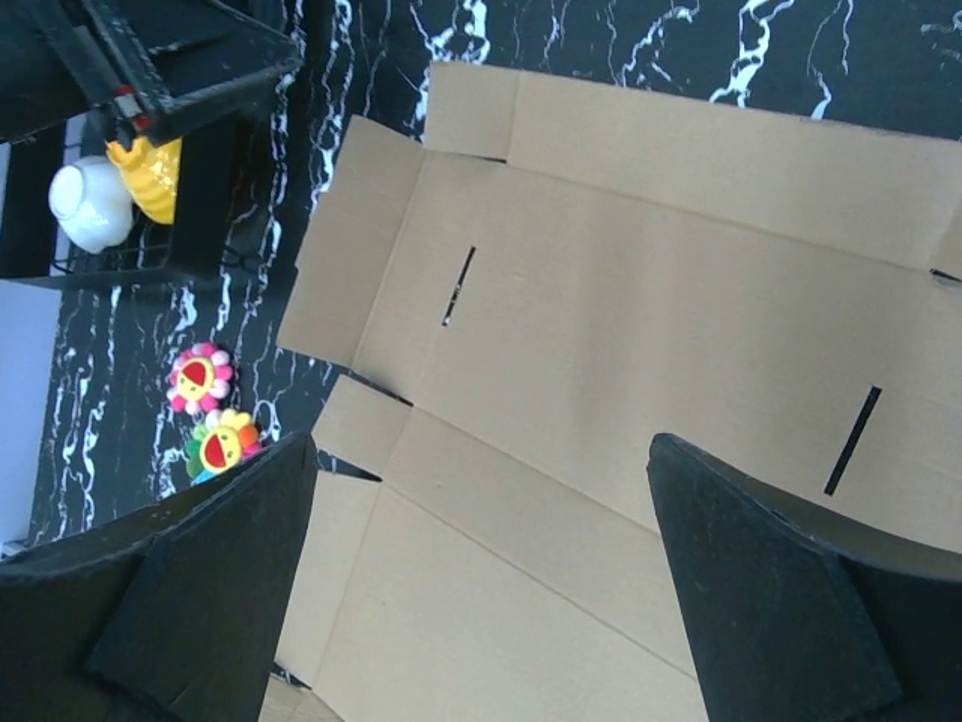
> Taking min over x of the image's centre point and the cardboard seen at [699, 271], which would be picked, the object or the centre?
the centre
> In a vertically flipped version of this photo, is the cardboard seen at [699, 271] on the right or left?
right
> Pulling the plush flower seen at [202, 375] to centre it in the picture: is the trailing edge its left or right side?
left
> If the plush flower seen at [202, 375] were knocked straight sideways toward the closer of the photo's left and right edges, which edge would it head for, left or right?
left
